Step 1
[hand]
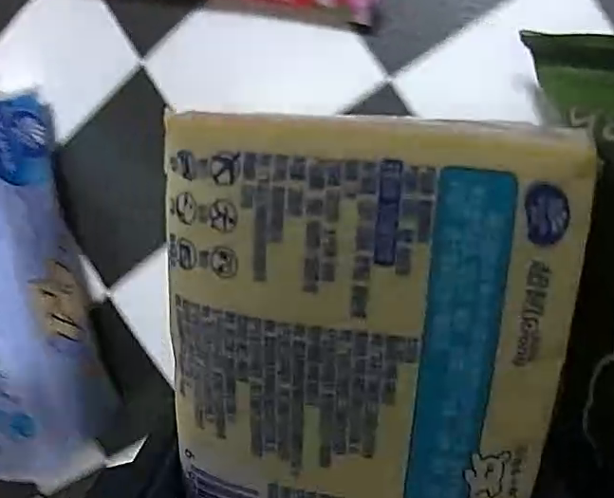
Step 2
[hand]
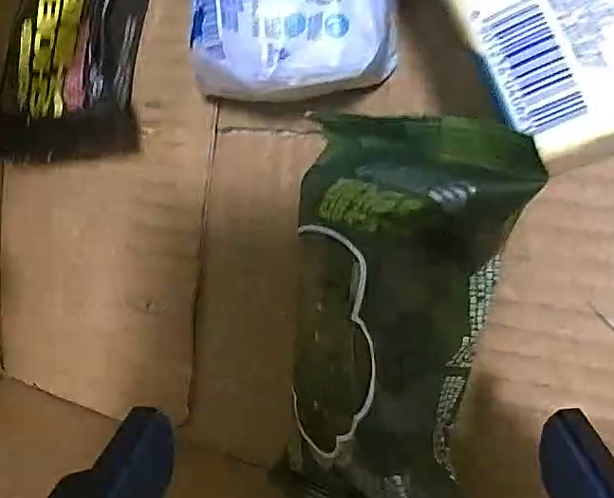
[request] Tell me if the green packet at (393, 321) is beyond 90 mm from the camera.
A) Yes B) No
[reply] A) Yes
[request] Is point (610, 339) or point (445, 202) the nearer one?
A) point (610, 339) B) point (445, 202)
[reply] B) point (445, 202)
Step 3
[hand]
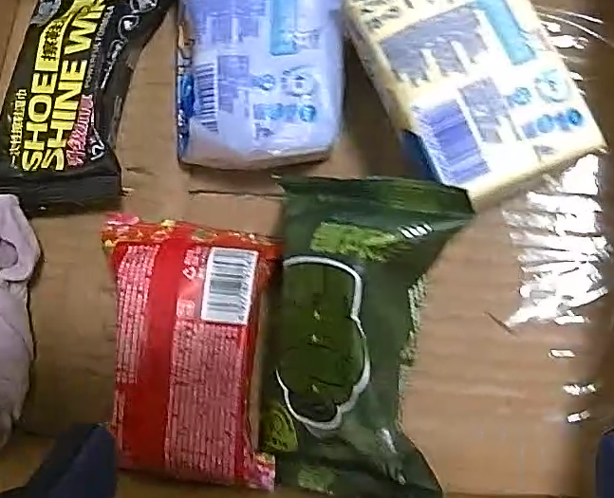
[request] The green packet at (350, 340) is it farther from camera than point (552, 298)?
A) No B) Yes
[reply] A) No
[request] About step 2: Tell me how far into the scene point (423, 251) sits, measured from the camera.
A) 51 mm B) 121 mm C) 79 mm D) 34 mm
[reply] B) 121 mm
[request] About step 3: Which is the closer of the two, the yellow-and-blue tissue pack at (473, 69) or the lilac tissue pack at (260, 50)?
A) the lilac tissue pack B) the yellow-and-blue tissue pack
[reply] B) the yellow-and-blue tissue pack
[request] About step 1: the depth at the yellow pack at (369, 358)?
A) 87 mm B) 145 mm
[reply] A) 87 mm
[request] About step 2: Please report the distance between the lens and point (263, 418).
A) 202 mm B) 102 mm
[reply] A) 202 mm
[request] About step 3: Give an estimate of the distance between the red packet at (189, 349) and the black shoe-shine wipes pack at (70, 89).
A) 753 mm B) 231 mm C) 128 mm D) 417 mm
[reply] C) 128 mm
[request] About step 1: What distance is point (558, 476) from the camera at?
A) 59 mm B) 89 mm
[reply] B) 89 mm
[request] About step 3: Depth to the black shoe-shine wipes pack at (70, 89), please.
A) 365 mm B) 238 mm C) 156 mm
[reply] B) 238 mm
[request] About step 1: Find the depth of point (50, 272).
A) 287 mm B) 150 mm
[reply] B) 150 mm
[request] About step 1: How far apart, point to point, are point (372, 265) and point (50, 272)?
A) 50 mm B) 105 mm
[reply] B) 105 mm
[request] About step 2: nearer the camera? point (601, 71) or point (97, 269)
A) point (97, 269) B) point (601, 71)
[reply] B) point (601, 71)
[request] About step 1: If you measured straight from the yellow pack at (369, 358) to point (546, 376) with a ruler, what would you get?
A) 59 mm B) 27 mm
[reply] B) 27 mm
